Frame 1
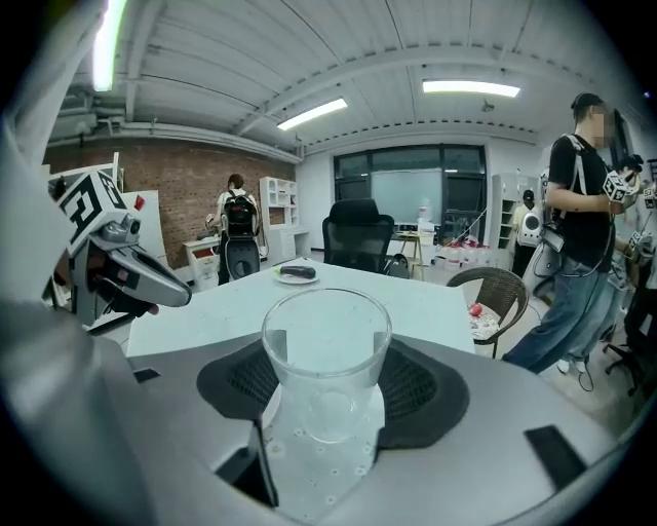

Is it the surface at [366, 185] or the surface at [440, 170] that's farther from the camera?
The surface at [366, 185].
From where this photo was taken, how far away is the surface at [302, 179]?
4.05 m.
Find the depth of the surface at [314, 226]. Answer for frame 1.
4.13 m.
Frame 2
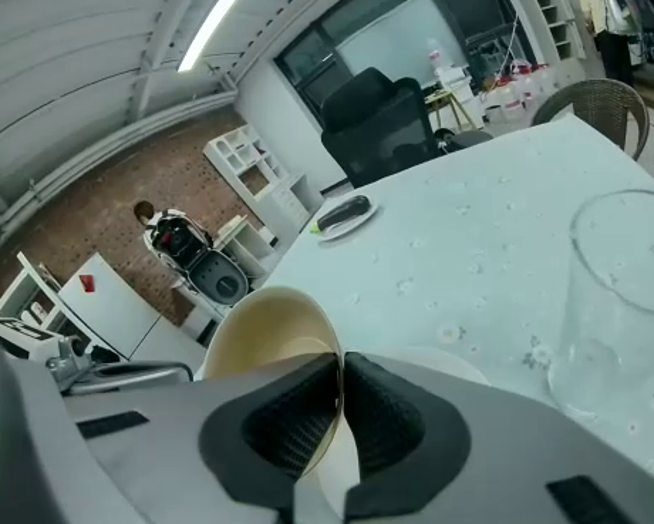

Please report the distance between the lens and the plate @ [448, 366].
0.15 m.
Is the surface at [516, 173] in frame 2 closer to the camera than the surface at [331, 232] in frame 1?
Yes.
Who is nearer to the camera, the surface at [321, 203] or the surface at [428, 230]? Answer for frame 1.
The surface at [428, 230].
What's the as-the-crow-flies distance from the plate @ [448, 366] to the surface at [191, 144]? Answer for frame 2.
3.92 m.
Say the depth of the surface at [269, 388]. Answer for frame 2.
0.08 m.
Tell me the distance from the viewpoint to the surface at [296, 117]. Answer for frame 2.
3.22 m.
